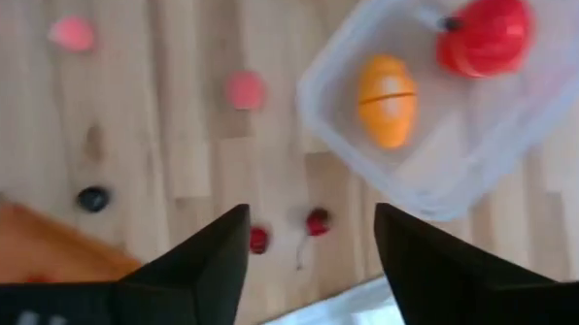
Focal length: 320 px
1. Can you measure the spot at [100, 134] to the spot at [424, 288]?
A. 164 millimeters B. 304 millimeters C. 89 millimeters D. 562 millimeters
B
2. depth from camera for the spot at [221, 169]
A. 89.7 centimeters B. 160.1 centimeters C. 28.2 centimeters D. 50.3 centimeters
C
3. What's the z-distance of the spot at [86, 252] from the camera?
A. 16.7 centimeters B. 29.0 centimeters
B
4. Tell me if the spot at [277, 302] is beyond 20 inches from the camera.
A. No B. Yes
A
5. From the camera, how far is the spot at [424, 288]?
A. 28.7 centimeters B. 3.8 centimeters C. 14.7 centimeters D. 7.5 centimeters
D
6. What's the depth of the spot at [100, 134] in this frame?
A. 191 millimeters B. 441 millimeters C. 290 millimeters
C
